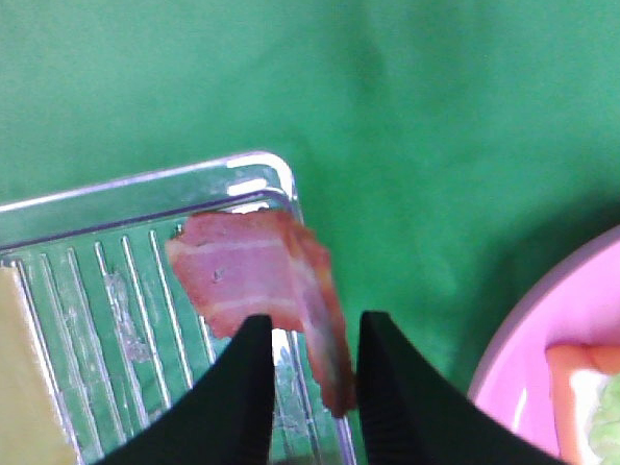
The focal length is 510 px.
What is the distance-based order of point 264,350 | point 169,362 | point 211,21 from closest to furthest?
point 264,350 < point 211,21 < point 169,362

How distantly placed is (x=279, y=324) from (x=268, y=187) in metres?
0.053

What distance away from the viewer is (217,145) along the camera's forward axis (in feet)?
0.644

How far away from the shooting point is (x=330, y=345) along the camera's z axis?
11.0 centimetres

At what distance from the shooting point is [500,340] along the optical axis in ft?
0.591

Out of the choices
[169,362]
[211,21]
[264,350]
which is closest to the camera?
[264,350]

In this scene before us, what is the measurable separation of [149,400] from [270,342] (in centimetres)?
13.1

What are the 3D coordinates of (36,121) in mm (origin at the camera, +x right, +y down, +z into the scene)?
(-104, -42, 196)

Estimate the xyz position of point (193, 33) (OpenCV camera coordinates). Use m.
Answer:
(-0.043, -0.074, 0.190)

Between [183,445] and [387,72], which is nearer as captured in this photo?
[183,445]

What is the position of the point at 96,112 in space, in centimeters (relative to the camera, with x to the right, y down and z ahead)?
(-8.1, -4.6, 19.5)

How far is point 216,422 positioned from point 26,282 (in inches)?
6.45

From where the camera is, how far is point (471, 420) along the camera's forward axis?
0.076m

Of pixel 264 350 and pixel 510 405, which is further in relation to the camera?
pixel 510 405

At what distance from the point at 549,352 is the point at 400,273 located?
2.49 inches

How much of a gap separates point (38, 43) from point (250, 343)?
0.157 meters

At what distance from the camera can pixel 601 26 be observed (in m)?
0.186

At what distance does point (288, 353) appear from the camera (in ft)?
0.688

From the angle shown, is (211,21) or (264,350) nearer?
(264,350)

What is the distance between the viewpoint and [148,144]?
0.197 m

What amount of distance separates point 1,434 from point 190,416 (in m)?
0.152

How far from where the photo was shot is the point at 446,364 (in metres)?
0.209

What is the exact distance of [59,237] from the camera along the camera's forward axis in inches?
8.01
